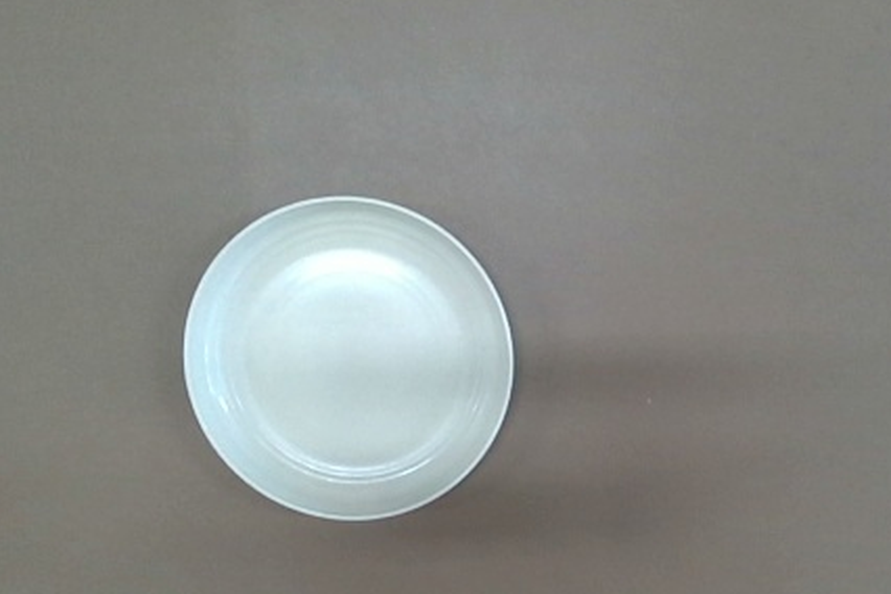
Q1. please estimate depth for the plate located at (348,346)
A. 71.6 cm
B. 141.1 cm
C. 51.0 cm
D. 100.5 cm
A1. C

Q2. Does a 50 cm opening suffice to grasp the plate located at (348,346) across its width?
A. No
B. Yes
A2. B

